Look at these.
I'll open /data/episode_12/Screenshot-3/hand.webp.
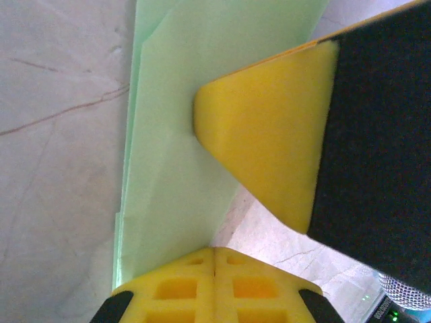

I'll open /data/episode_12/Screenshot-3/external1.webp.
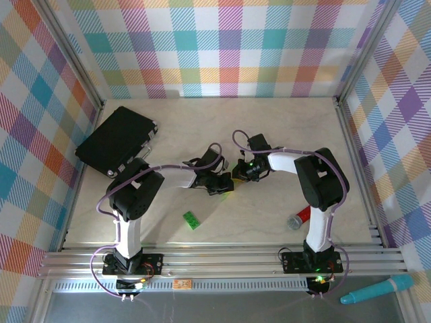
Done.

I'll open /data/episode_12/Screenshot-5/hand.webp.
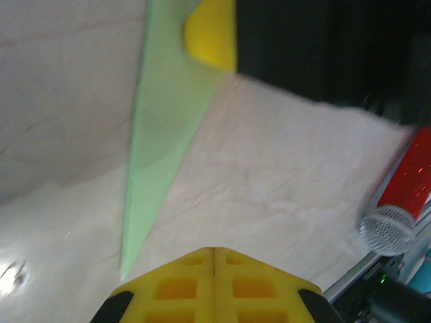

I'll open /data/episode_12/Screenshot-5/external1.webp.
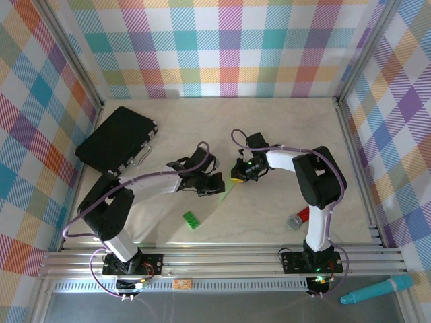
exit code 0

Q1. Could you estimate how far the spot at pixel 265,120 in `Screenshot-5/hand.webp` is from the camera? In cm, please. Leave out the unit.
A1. 17.3

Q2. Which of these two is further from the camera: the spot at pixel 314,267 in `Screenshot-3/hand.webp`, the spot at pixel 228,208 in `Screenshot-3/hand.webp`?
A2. spot at pixel 314,267 in `Screenshot-3/hand.webp`

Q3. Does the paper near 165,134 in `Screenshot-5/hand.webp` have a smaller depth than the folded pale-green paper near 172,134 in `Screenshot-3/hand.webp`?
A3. no

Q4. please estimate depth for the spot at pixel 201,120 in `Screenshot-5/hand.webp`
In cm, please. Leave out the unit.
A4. 14.3

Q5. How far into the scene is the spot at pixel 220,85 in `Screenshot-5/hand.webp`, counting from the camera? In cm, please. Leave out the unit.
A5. 14.5

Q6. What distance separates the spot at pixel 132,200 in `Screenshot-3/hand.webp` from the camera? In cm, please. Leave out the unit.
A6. 6.8

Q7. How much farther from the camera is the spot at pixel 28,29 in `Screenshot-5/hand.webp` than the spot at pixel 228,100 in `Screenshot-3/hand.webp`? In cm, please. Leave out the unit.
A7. 3.4

